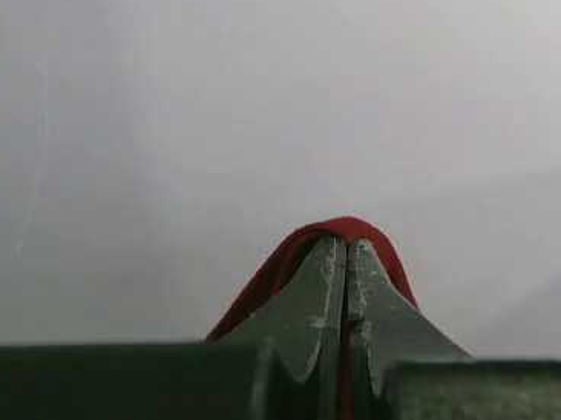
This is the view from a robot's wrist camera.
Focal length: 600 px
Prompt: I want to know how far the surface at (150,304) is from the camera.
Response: 882 millimetres

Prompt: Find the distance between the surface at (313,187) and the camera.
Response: 818 millimetres

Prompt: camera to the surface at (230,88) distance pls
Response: 736 millimetres

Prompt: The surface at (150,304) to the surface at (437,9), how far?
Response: 560 millimetres

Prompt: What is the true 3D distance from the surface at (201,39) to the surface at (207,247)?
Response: 288 millimetres

